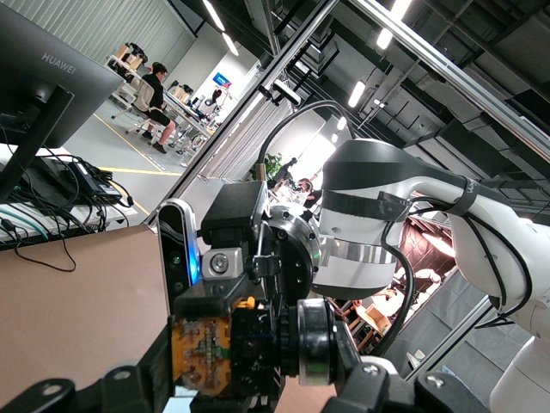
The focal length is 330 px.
Not the pixel distance, the real one: how far is the surface at (326, 303) from the surface at (91, 327)? A rough figure will do. 0.72 meters
Not the pixel distance, the real one: how far is the surface at (229, 262) from the surface at (149, 243)? A rough figure will do. 1.10 meters
Not the pixel distance, the real one: how far is the surface at (210, 273) from the surface at (74, 372)? A rough figure will do. 0.61 meters
How far off is the surface at (74, 372) from whoever took this picture? A rough figure will do. 0.59 meters
Relative to the camera, is the surface at (149, 243) nearer than the surface at (326, 303)? no
how far away is the surface at (210, 273) from the camera in this shot
A rough figure will do. 0.16 meters
